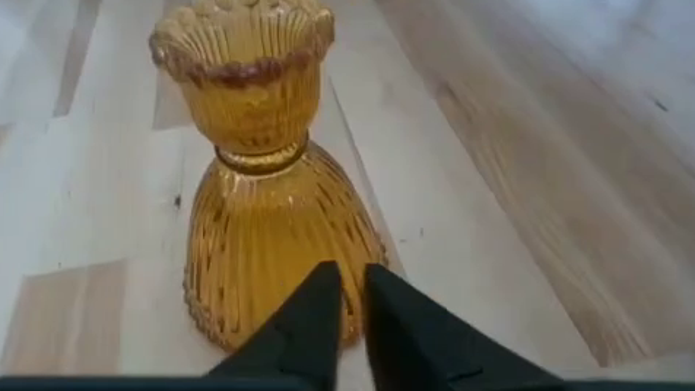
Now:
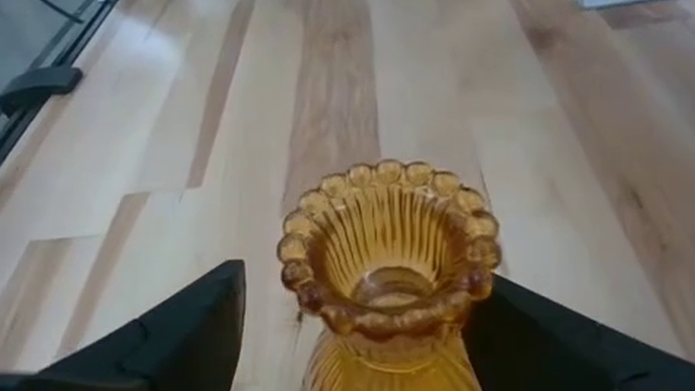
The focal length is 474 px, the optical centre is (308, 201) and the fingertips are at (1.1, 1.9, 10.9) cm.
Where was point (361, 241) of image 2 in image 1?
[224, 48]
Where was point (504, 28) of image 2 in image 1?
out of view
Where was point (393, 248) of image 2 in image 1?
[251, 52]
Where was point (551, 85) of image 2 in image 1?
[383, 18]
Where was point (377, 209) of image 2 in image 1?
[240, 27]
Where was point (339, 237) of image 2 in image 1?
[206, 46]
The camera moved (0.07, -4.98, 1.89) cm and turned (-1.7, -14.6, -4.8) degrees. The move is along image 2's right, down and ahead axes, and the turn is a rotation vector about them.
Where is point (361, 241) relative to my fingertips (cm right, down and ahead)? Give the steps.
Match in image 1: (224, 48)
Lens distortion: small
Without the rotation = (224, 48) rotated by (1.7, 14.6, 4.8) degrees = (359, 32)
Shift in y = 32 − 241 = -209 px
Pixels from centre = 32 − 201 = -169 px
Depth = (focal length × move down − pixels from centre × move ahead) / shift = (474 × (-4.98) − (-169) × 1.89) / (-209) = (-2360.52 − (-319.41)) / (-209) = -2041.11 / (-209) = 9.8 cm
Right of the camera = (x − centre x) × depth / focal length = (361 − 308) × 9.8 / 474 = 1.1 cm
Down from the camera = (y − centre y) × depth / focal length = (241 − 201) × 9.8 / 474 = 0.8 cm
From the fingertips = (right, down, depth) − fingertips = (1.1, 0.8, 9.8) − (1.1, 1.9, 10.9) = (0.0, -1.1, -1.1) cm
If I closed now, would that point be between the fingertips? maybe
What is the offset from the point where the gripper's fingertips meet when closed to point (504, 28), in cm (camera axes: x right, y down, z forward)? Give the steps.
Match in image 1: out of view, so can't triangulate
Depth by eye ≈ 27.5 cm
Right of the camera = (x − centre x) × depth / focal length = (504 − 308) × 27.5 / 474 = 11.4 cm
Down from the camera = (y − centre y) × depth / focal length = (28 − 201) × 27.5 / 474 = -10.0 cm
From the fingertips = (right, down, depth) − fingertips = (11.4, -10.0, 27.5) − (1.1, 1.9, 10.9) = (10.3, -11.9, 16.6) cm
If I closed now, would that point be between the fingertips? no
